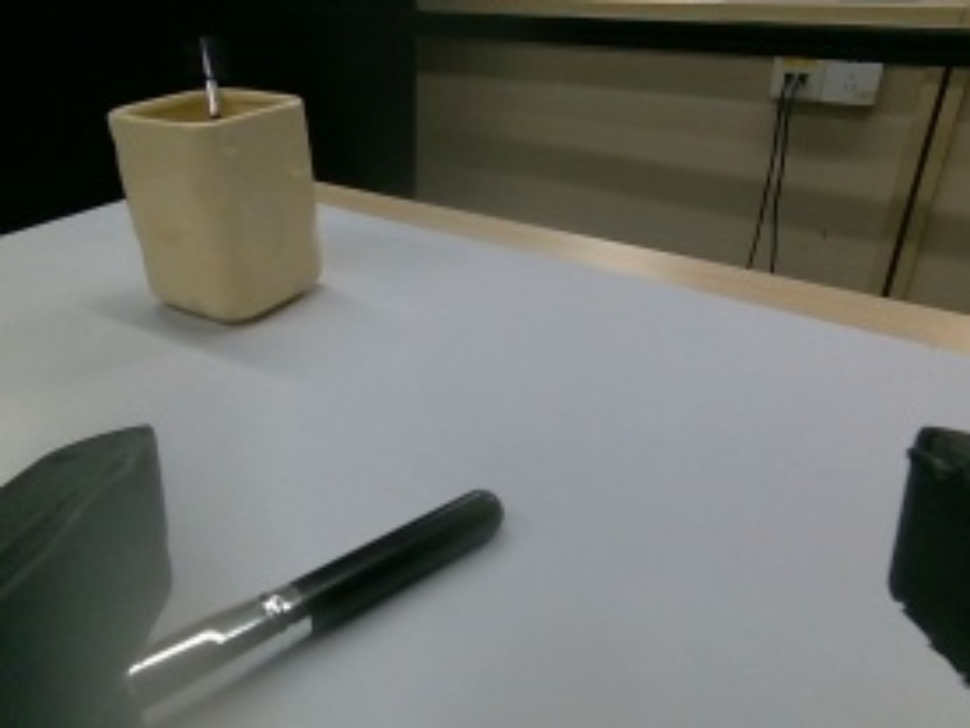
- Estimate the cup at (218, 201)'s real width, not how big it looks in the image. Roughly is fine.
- It measures about 10 centimetres.
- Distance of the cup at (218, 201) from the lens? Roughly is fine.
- Estimated at 38 centimetres.
